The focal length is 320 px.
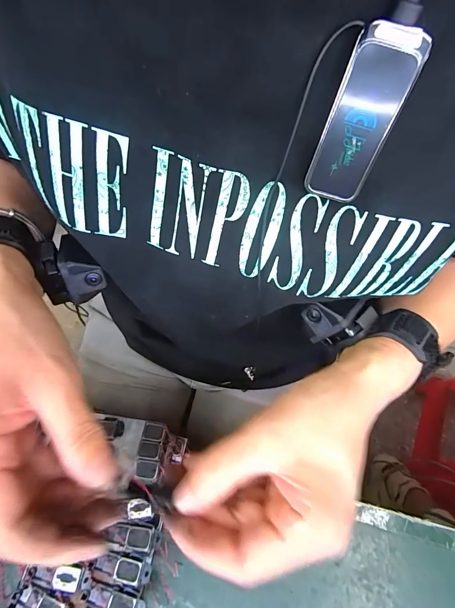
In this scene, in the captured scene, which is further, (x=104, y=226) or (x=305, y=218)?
(x=104, y=226)

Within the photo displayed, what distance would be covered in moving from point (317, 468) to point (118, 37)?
215 mm

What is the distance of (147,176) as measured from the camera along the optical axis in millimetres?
180

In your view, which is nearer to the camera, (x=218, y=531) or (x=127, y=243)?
(x=218, y=531)

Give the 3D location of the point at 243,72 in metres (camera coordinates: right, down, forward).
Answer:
(0.007, -0.097, 0.136)

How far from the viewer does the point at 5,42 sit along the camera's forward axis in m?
0.153

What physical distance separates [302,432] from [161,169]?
15.8 cm

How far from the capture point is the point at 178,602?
0.222 m

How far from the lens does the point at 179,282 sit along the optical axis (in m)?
0.225

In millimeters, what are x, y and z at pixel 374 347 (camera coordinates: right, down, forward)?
(94, 28, 208)

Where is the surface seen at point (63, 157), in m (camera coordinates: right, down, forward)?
(-0.088, -0.079, 0.175)

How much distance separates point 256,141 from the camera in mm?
156

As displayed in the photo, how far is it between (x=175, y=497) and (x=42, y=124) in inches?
8.05

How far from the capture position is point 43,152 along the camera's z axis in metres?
0.175

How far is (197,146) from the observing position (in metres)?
0.163

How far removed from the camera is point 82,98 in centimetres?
15.9

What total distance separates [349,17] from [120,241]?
6.23 inches

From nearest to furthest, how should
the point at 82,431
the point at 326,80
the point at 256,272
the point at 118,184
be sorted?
1. the point at 326,80
2. the point at 82,431
3. the point at 118,184
4. the point at 256,272

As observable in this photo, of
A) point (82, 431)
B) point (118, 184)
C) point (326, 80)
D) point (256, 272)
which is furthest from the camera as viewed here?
point (256, 272)

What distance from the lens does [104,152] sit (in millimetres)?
172

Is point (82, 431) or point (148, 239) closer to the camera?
point (82, 431)

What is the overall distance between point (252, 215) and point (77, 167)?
0.100m

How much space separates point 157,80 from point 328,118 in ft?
0.255
